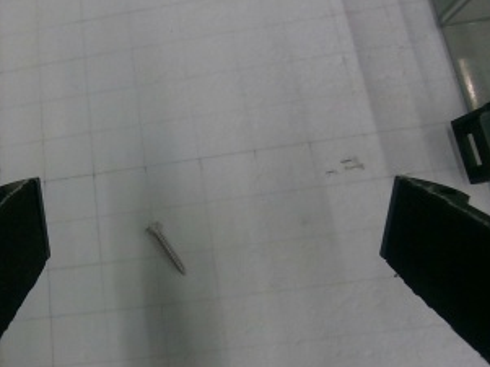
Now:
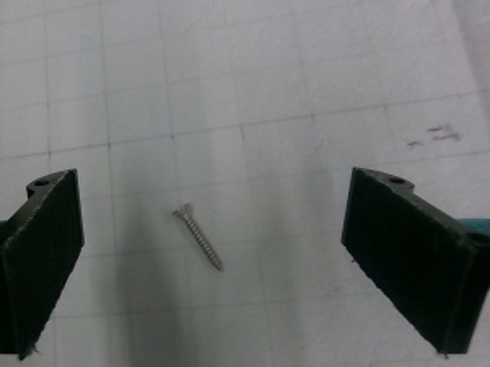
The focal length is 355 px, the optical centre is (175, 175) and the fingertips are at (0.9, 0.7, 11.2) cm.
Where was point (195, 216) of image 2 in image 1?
[164, 231]
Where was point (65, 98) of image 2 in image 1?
[58, 136]
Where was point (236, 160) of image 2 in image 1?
[196, 186]
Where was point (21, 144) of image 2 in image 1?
[21, 174]
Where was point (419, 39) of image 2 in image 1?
[334, 91]
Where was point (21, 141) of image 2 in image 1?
[21, 172]
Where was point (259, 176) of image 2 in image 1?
[213, 199]
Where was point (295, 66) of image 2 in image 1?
[241, 110]
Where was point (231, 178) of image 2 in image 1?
[192, 201]
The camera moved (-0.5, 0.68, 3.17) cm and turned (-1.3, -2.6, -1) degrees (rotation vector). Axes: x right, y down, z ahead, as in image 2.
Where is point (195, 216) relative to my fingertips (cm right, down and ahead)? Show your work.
Match in image 1: (164, 231)
Lens distortion: small
With the camera's turn undone = (164, 231) rotated by (1.3, 2.6, 1) degrees = (179, 223)
Disparity in x = 179 - 195 = -16 px
Pixels from centre = 179 - 175 = 4 px
Depth = (focal length * move right - pixels from centre * move ahead) / disparity = (355 * (-0.5) - 4 * 3.17) / (-16) = (-177.5 - 12.68) / (-16) = -190.18 / (-16) = 11.9 cm
Right of the camera = (x - centre x) * depth / focal length = (195 - 175) * 11.9 / 355 = 0.7 cm
Down from the camera = (y - centre y) * depth / focal length = (216 - 175) * 11.9 / 355 = 1.4 cm
Offset = (right, down, depth) - fingertips = (0.7, 1.4, 11.9) - (0.9, 0.7, 11.2) = (-0.2, 0.7, 0.7) cm
Would closing now pinch that exact spot? yes
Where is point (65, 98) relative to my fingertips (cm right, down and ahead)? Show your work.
Match in image 1: (58, 136)
Lens distortion: small
With the camera's turn undone = (58, 136) rotated by (1.3, 2.6, 1) degrees = (76, 127)
Disparity in y = 127 - 98 = 29 px
Pixels from centre = 127 - 175 = -48 px
Depth = (focal length * move down - pixels from centre * move ahead) / disparity = (355 * 0.68 - (-48) * 3.17) / 29 = (241.4 - (-152.16)) / 29 = 393.56 / 29 = 13.6 cm
Right of the camera = (x - centre x) * depth / focal length = (65 - 175) * 13.6 / 355 = -4.2 cm
Down from the camera = (y - centre y) * depth / focal length = (98 - 175) * 13.6 / 355 = -2.9 cm
Offset = (right, down, depth) - fingertips = (-4.2, -2.9, 13.6) - (0.9, 0.7, 11.2) = (-5.1, -3.6, 2.4) cm
Would closing now pinch that exact spot? no
